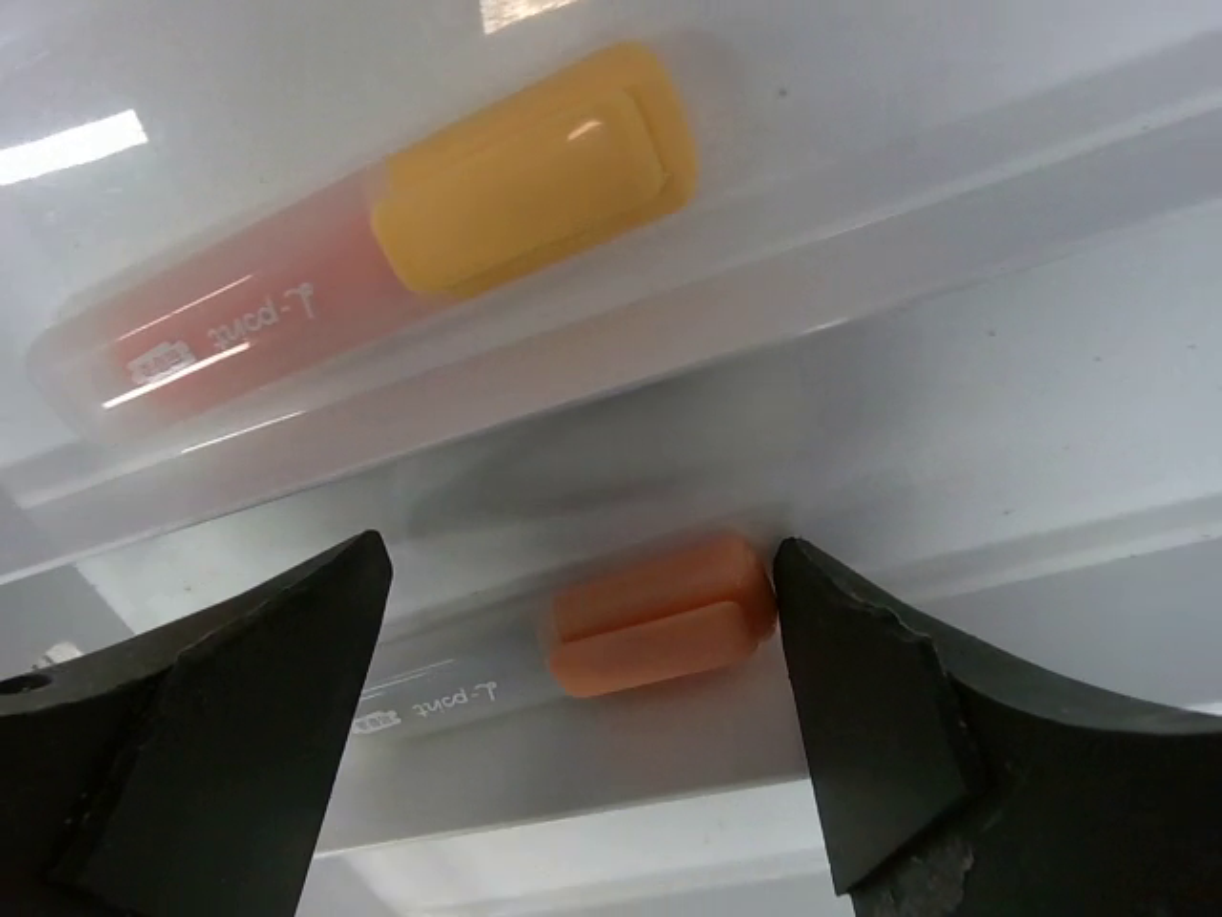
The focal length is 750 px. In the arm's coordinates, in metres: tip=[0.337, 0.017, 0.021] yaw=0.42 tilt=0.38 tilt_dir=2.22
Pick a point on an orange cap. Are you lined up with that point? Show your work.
Orange cap: at (694, 610)
Where the gripper would land: (582, 540)
Gap right in the picture ≈ 0.024 m
Gap up in the picture ≈ -0.003 m
Picture right, in the arm's axes = (cos(yaw), sin(yaw)) = (cos(0.42), sin(0.42)) = (0.913, 0.408)
Picture up, in the arm's axes = (-sin(yaw), cos(yaw)) = (-0.408, 0.913)
Move = gap right · picture right + gap up · picture up = 0.024 · (0.913, 0.408) + (-0.003) · (-0.408, 0.913) = (0.023, 0.007) m
Goal = tip + move = (0.337, 0.017) + (0.023, 0.007) = (0.360, 0.024) m
Length of the move = √(0.023² + 0.007²) = 0.024 m
Lined up (within 0.02 m)? 0.024 ≥ 0.02, so no
